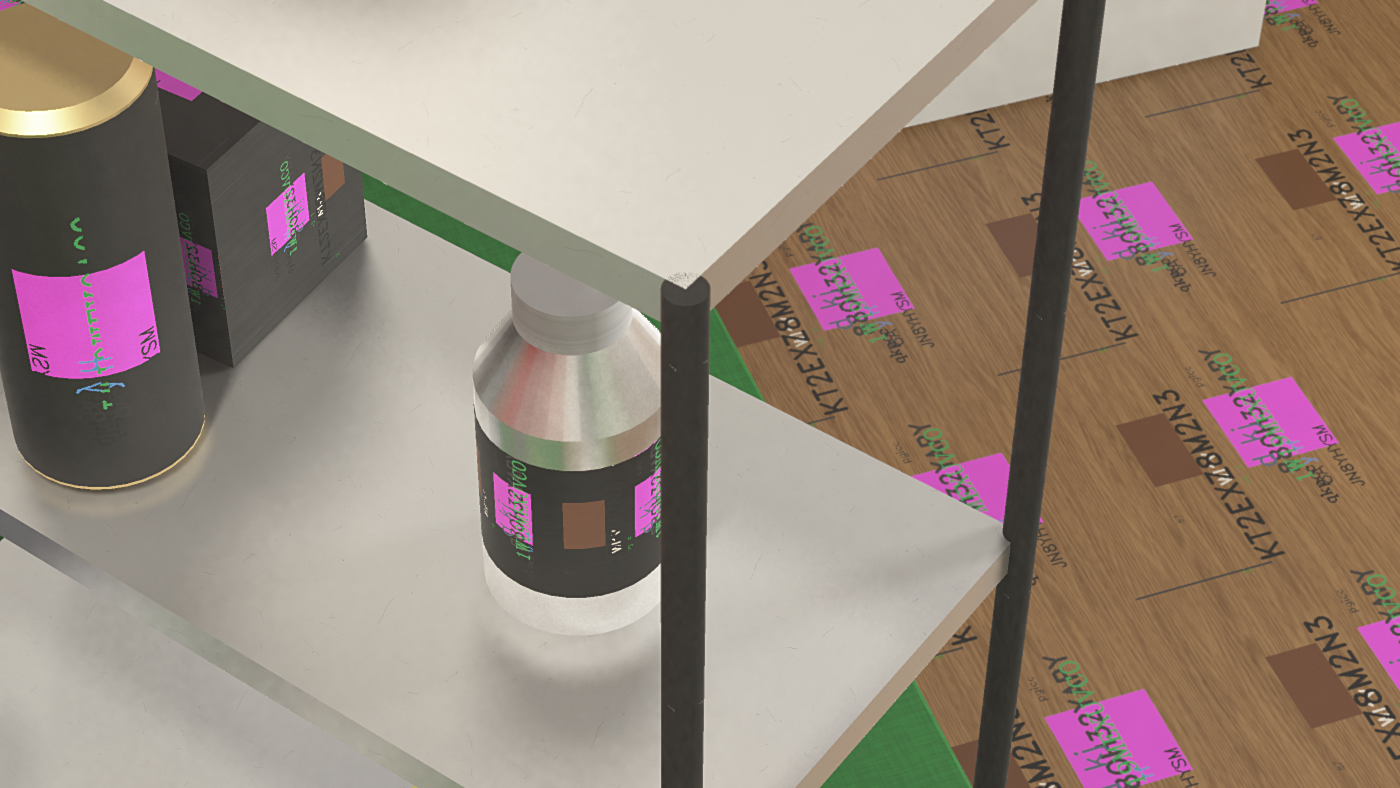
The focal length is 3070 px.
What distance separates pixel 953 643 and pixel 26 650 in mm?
983

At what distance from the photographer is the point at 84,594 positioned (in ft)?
3.59

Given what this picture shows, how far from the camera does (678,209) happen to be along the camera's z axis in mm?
617

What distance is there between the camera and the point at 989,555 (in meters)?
0.83

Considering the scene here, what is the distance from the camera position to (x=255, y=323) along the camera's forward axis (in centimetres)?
88.1

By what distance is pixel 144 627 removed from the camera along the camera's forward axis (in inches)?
42.71

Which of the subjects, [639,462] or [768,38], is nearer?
[768,38]

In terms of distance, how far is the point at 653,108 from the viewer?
64.0 centimetres

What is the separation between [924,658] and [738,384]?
15.19 inches

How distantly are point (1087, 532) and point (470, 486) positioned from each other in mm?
1239

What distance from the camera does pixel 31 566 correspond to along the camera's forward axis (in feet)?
3.62

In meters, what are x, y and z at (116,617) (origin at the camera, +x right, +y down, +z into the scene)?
(-0.207, 0.079, 1.088)

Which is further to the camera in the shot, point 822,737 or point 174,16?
point 822,737

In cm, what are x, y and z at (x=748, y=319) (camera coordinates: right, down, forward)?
(3.5, -5.3, 218.7)

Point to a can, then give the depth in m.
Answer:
(90, 262), 0.784 m

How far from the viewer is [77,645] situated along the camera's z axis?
1.08 meters

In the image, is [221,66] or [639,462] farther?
[639,462]

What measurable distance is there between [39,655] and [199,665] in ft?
0.19
